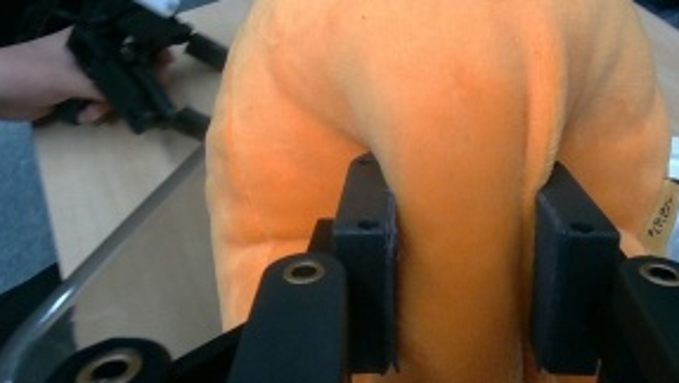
Operator: What depth does the camera see the point at <561, 24> at (millimetres)? Format: JSON
Robot: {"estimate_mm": 85}
Operator: What depth does the camera see the orange plush near <434, 124> at (millimetres)? Format: JSON
Robot: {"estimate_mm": 81}
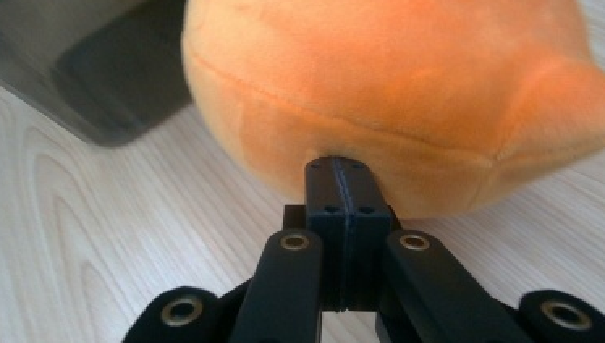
Operator: What depth does the camera see the plush near <410, 67> at (millimetres)? Format: JSON
Robot: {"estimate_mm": 115}
Operator: What depth does the camera see the point at <39, 125> at (millimetres)? Format: JSON
Robot: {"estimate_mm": 231}
